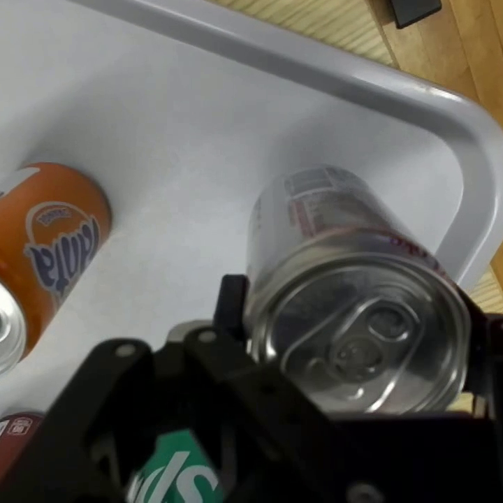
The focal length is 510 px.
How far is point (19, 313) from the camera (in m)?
0.17
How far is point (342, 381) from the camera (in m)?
0.14
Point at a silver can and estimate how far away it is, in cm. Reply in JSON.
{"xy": [356, 316], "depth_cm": 13.4}
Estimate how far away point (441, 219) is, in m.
0.26
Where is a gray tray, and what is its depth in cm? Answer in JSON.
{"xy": [161, 93], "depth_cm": 24.3}
